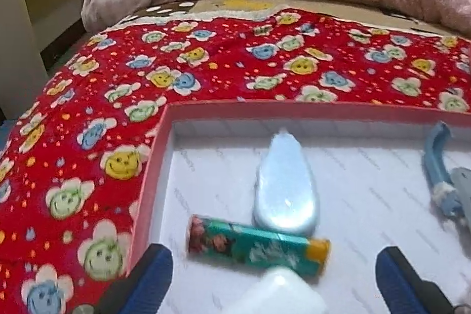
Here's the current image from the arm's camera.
Hey, how would you shift the blue shoehorn at (435, 150) so it ends up where the pale blue case at (285, 185) is? Use the camera's left/right, up/down and forward/back. -> 0.119 m to the left / 0.025 m down / 0.026 m back
For the green lighter, the stationary target, which direction must the blue shoehorn be moved horizontally in the image? -> left
Which way, up or down in the image, would the green lighter have to slide to end up at the blue shoehorn? -> up
